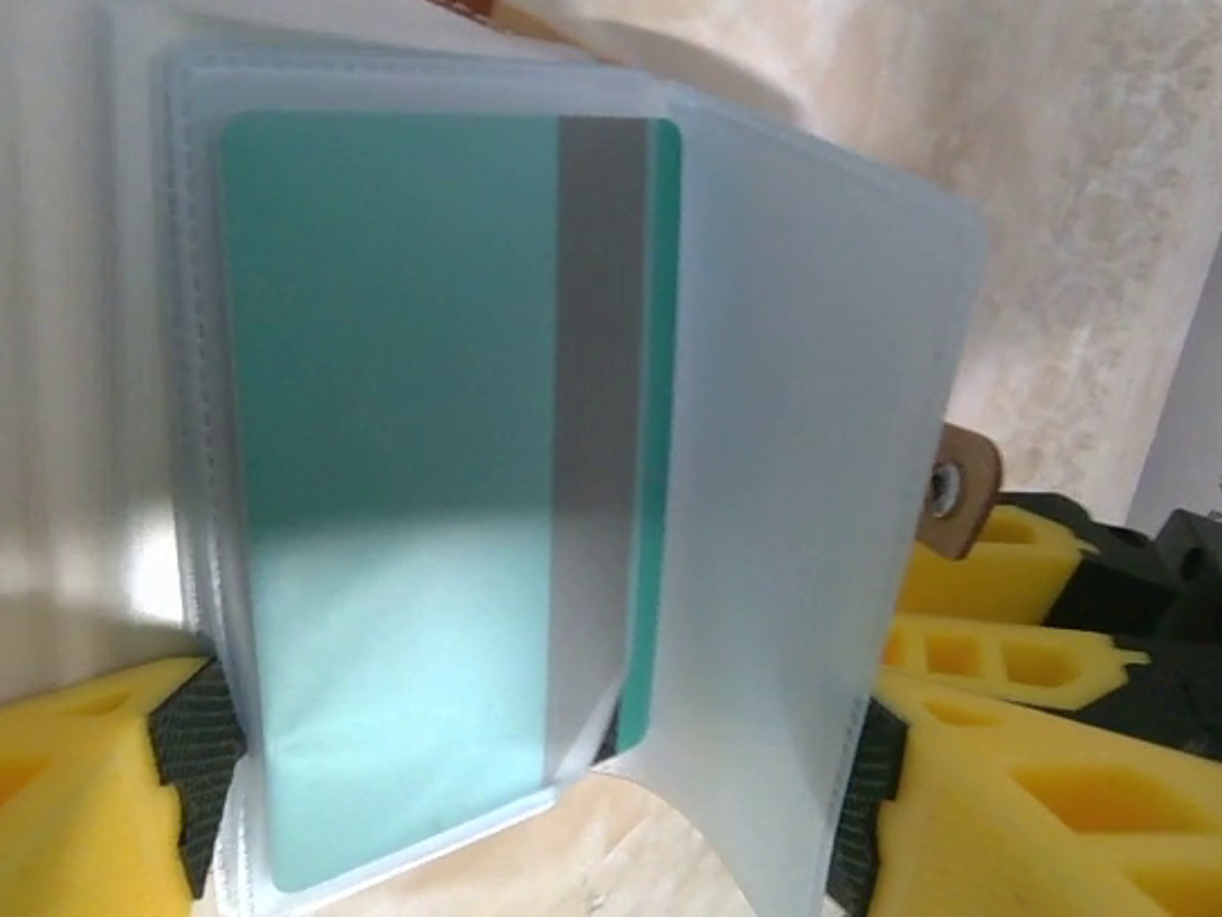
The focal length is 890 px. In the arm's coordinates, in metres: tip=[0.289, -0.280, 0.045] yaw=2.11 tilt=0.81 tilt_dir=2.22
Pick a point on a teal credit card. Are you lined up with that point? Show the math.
Teal credit card: pixel (403, 491)
Spot straight below the gripper: (428, 639)
Error right in the picture ≈ -0.002 m
Error up in the picture ≈ 0.021 m
Picture right, in the arm's axes = (cos(yaw), sin(yaw)) = (cos(2.11), sin(2.11)) = (-0.513, 0.858)
Picture up, in the arm's axes = (-sin(yaw), cos(yaw)) = (-0.858, -0.513)
Move = error right · picture right + error up · picture up = -0.002 · (-0.513, 0.858) + 0.021 · (-0.858, -0.513) = (-0.017, -0.012) m
Target = tip + move = (0.289, -0.280) + (-0.017, -0.012) = (0.272, -0.292) m
Length of the move = √((-0.017)² + (-0.012)²) = 0.021 m
Lined up (within 0.02 m)? 0.021 ≥ 0.02, so no
